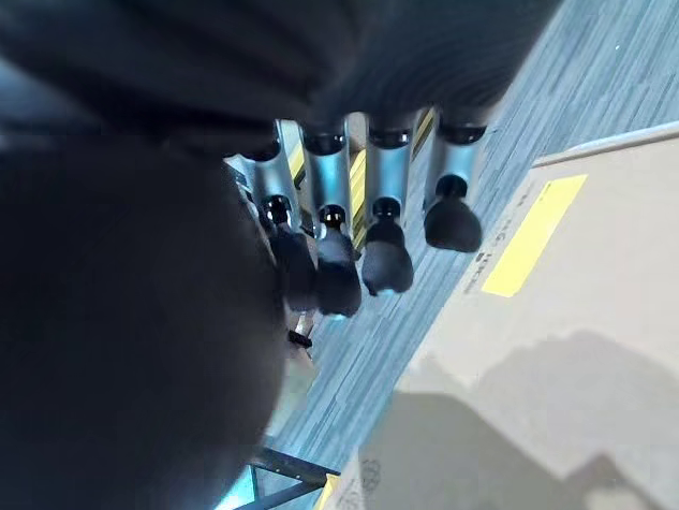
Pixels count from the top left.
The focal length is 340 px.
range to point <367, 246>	0.108 metres.
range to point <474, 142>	0.101 metres.
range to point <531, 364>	0.232 metres.
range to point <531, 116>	1.225 metres.
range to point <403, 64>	0.070 metres.
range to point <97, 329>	0.064 metres.
